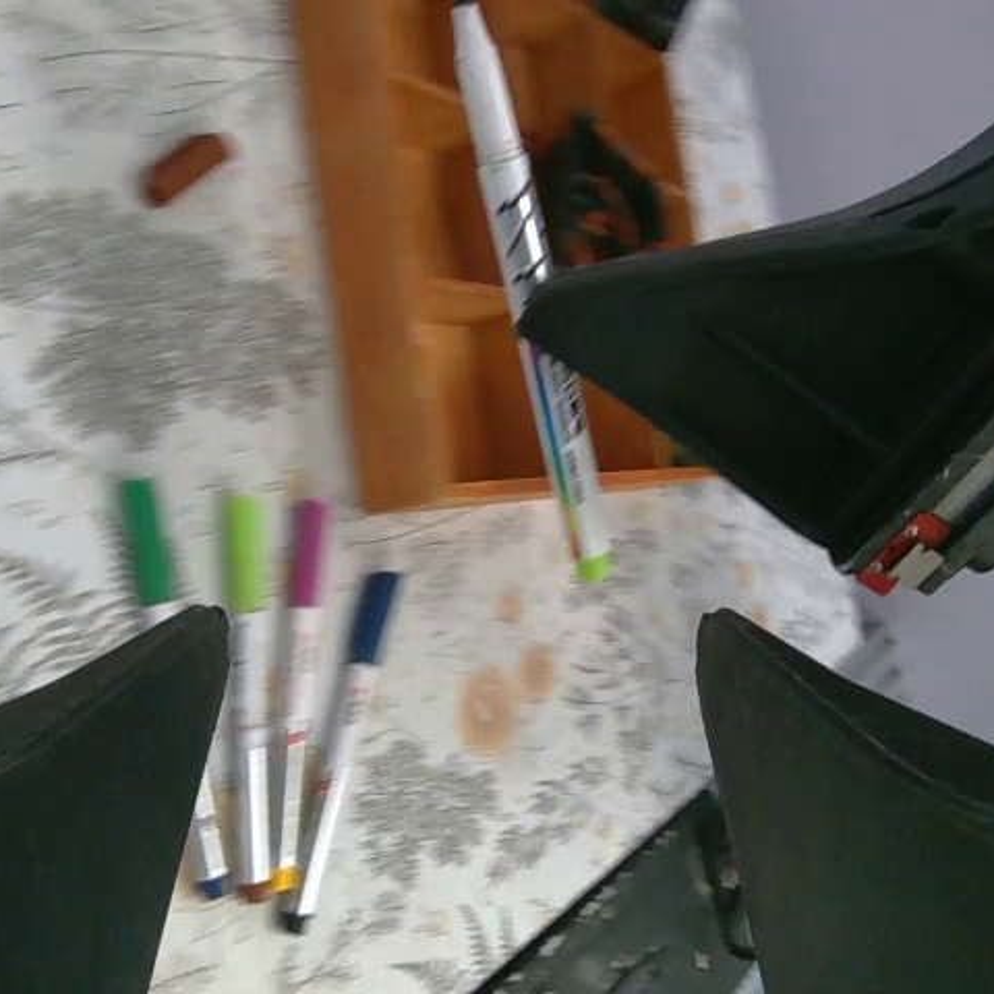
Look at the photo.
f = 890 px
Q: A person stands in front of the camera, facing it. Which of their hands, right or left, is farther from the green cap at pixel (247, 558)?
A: left
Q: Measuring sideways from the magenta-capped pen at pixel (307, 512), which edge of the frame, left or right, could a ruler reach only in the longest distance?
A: right
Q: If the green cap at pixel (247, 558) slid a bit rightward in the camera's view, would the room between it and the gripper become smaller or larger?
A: smaller
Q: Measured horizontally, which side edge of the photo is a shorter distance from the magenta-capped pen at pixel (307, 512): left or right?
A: left
